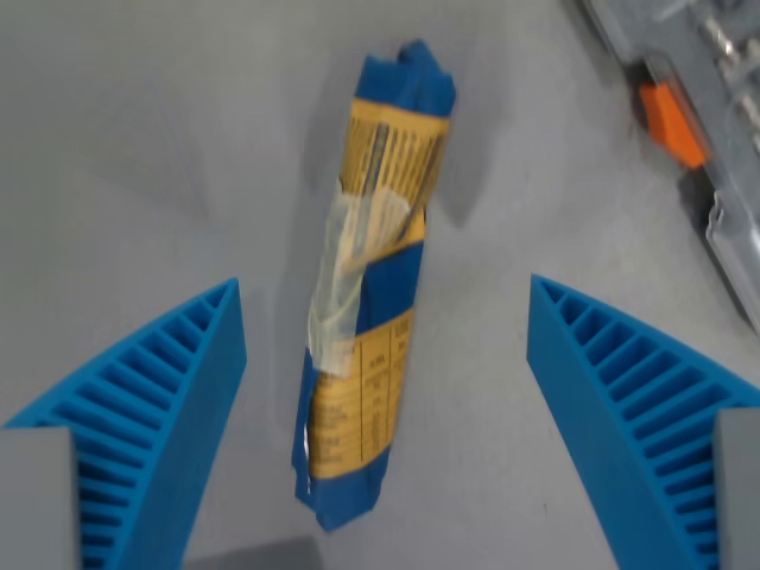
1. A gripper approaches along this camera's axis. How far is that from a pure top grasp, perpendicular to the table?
20°
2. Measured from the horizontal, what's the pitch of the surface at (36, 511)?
53°
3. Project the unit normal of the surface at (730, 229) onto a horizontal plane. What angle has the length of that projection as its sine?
49°
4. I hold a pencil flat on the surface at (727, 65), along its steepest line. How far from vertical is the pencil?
81°
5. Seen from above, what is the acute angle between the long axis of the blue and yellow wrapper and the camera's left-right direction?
82°
